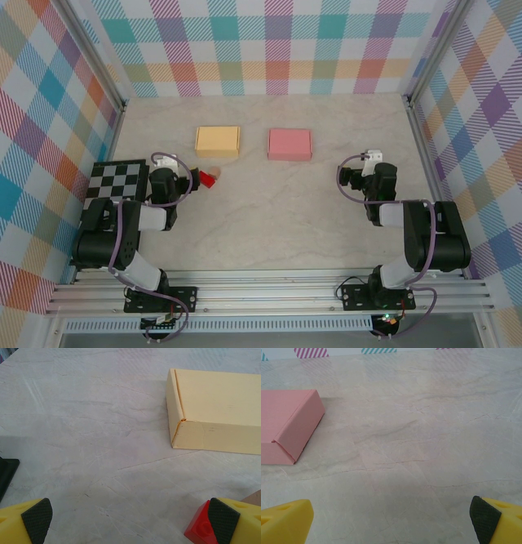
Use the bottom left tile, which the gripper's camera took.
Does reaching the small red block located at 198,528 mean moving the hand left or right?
Right

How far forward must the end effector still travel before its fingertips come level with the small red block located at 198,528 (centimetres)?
~1.2 centimeters

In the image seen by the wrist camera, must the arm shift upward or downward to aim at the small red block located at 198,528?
Down

